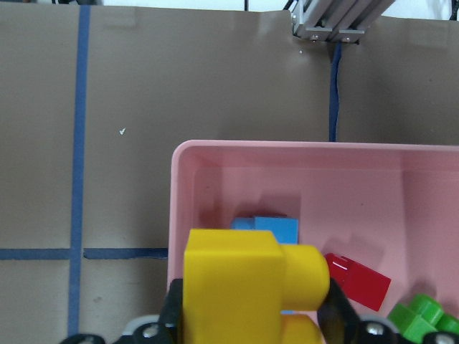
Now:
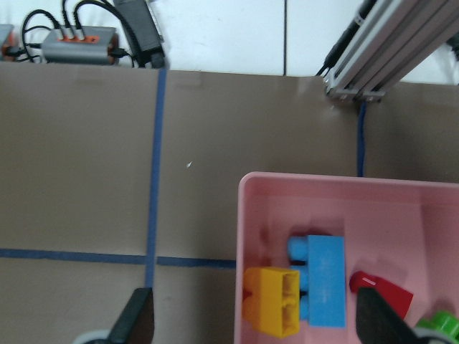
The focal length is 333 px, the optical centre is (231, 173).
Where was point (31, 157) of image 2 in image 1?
out of view
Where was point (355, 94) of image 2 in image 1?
[329, 32]
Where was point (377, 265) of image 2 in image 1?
[351, 244]
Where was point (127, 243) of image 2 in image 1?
[44, 234]
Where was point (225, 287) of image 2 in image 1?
hidden
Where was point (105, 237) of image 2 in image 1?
[15, 228]
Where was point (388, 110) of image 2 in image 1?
[368, 55]
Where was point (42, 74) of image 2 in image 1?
out of view
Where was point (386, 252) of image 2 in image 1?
[361, 229]
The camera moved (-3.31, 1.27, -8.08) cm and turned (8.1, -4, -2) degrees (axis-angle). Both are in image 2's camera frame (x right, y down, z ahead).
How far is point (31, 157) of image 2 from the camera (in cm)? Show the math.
Match in image 1: out of view, so can't triangulate
Depth ≈ 40.5 cm
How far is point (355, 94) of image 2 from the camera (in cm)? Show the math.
Match in image 1: (329, 32)
Lens distortion: small
Corrected for the turn = (329, 32) rotated by (-8.1, 4, 2) degrees = (353, 86)
Disparity in y = 86 - 94 = -8 px, too small to triangulate
Depth ≈ 39.6 cm
